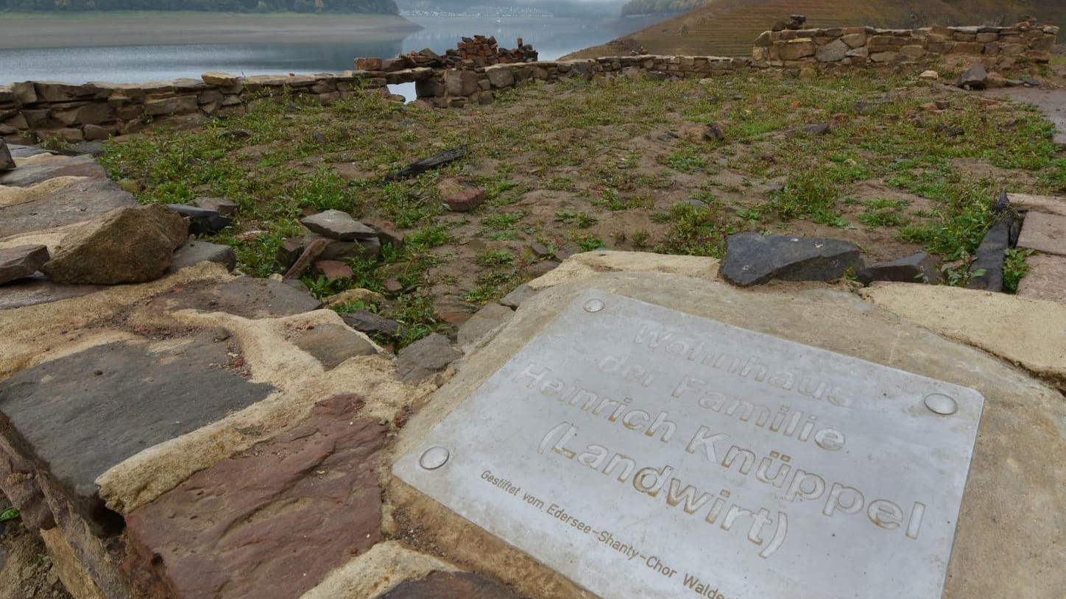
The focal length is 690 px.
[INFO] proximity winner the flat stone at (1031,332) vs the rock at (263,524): The rock.
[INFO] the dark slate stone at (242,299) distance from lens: 101.3 centimetres.
